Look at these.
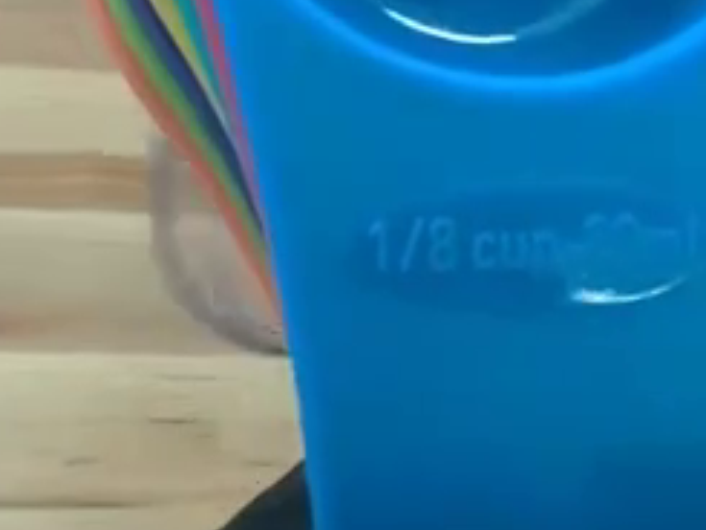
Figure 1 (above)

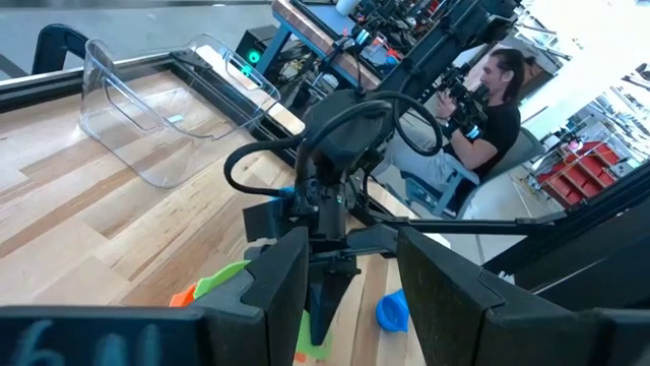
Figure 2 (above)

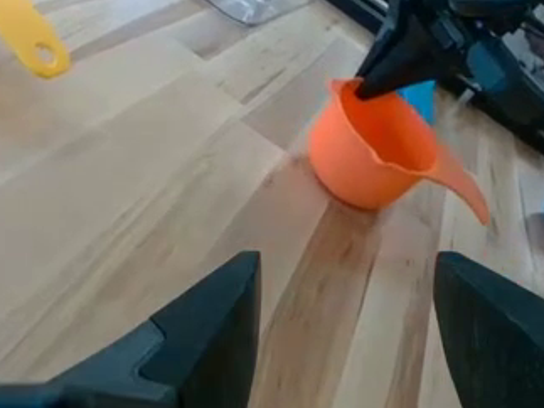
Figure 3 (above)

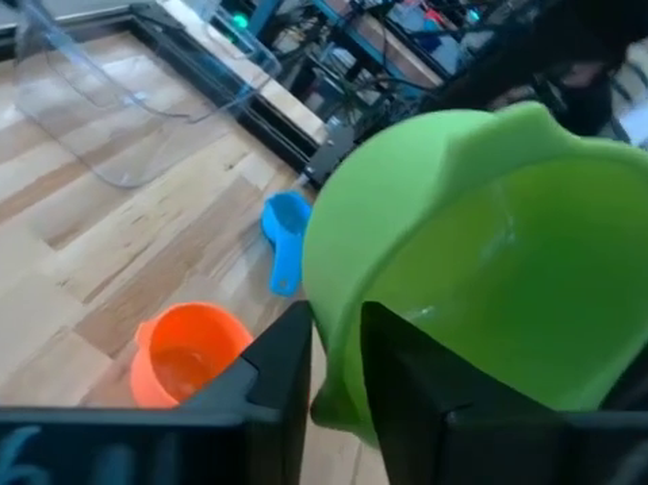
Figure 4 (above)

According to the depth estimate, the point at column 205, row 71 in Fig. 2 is 0.638 metres from the camera.
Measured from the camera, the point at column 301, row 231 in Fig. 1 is 0.066 metres away.
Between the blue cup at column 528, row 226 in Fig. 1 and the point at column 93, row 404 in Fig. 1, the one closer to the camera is the blue cup at column 528, row 226 in Fig. 1.
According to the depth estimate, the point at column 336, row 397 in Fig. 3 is 0.258 metres from the camera.
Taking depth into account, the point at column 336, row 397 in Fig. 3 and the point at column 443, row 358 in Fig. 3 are 0.090 metres apart.
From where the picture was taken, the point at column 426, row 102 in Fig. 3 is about 0.528 metres away.
